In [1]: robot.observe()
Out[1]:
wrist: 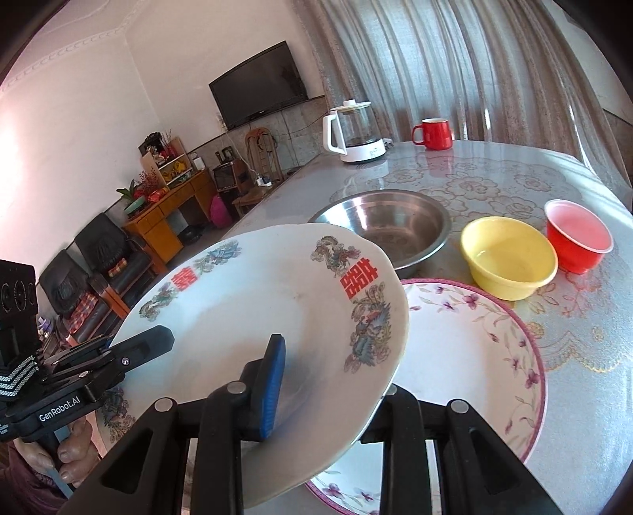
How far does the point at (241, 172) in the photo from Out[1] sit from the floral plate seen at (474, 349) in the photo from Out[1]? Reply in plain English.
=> Straight-line distance, the floral plate seen at (474, 349) in the photo from Out[1] to the point at (241, 172) in the photo from Out[1]: 102.5 inches.
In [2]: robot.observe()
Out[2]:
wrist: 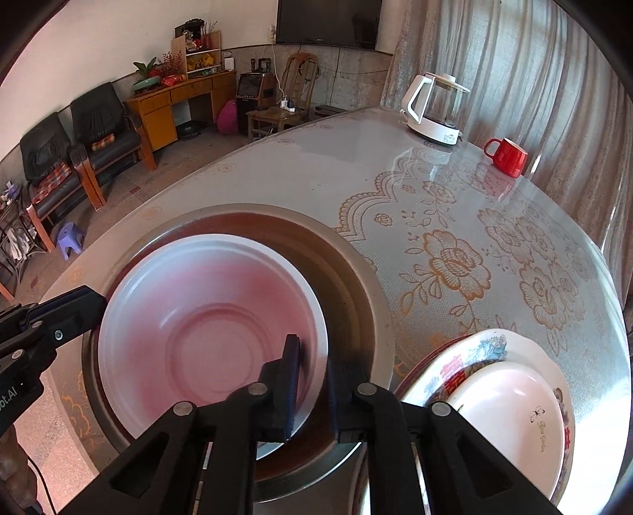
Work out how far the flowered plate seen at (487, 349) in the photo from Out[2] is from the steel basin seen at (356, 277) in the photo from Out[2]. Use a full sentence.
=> As the crow flies, the flowered plate seen at (487, 349) in the photo from Out[2] to the steel basin seen at (356, 277) in the photo from Out[2] is 4.0 inches.
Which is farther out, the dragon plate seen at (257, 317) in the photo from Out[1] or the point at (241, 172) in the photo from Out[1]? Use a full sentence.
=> Of the pair the dragon plate seen at (257, 317) in the photo from Out[1] and the point at (241, 172) in the photo from Out[1], the one farther out is the point at (241, 172) in the photo from Out[1].
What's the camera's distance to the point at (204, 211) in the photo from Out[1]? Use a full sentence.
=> In camera coordinates, the point at (204, 211) in the photo from Out[1] has a depth of 105.2 inches.
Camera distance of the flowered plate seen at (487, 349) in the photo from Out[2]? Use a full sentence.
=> The flowered plate seen at (487, 349) in the photo from Out[2] lies at roughly 4.9 inches from the camera.
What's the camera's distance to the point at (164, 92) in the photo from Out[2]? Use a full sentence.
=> The photo places the point at (164, 92) in the photo from Out[2] at a depth of 57.5 inches.
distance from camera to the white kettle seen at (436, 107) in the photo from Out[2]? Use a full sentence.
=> From where the picture was taken, the white kettle seen at (436, 107) in the photo from Out[2] is about 15.6 inches away.
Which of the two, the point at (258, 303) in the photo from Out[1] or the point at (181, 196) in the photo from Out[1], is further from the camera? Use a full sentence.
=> Comparing the point at (258, 303) in the photo from Out[1] with the point at (181, 196) in the photo from Out[1], the object at greater depth is the point at (181, 196) in the photo from Out[1].
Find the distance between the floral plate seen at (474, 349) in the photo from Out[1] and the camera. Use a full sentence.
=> In camera coordinates, the floral plate seen at (474, 349) in the photo from Out[1] has a depth of 5.9 inches.
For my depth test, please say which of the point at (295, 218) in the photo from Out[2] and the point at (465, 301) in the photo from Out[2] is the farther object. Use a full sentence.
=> From the camera's viewpoint, the farther of the point at (295, 218) in the photo from Out[2] and the point at (465, 301) in the photo from Out[2] is the point at (465, 301) in the photo from Out[2].
